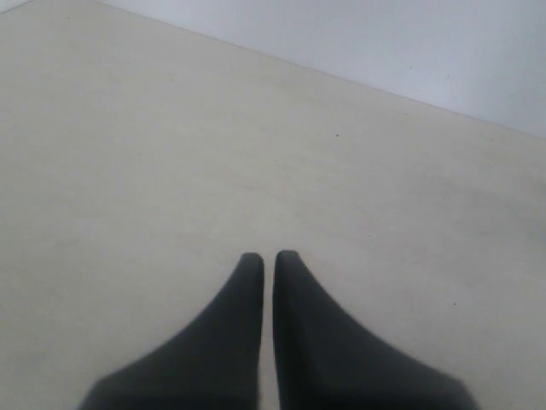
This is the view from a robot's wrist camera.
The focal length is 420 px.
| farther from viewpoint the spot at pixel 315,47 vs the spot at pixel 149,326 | spot at pixel 315,47 |
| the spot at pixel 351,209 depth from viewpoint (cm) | 41.5 |
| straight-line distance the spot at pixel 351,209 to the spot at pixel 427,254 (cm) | 8.0 |
